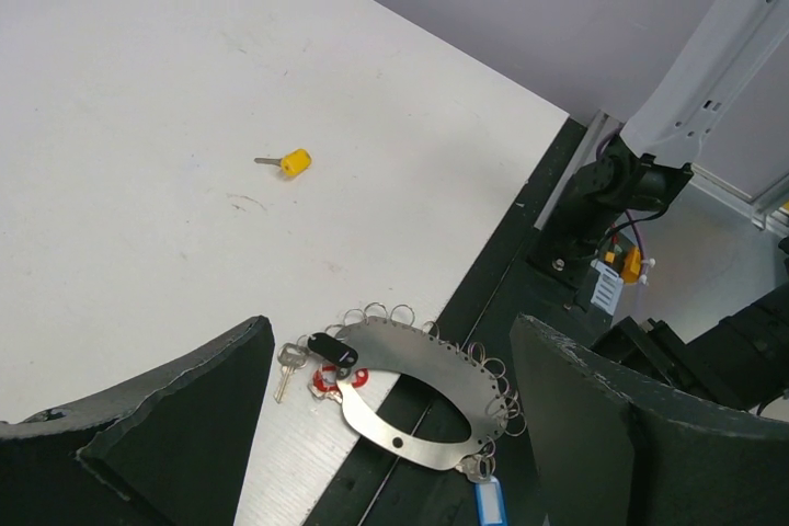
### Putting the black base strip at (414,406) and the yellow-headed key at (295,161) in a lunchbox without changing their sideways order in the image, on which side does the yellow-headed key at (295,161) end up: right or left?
left

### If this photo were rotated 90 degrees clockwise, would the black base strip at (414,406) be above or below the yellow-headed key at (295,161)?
below

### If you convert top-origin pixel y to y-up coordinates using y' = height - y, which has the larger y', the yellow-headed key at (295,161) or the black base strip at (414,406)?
the yellow-headed key

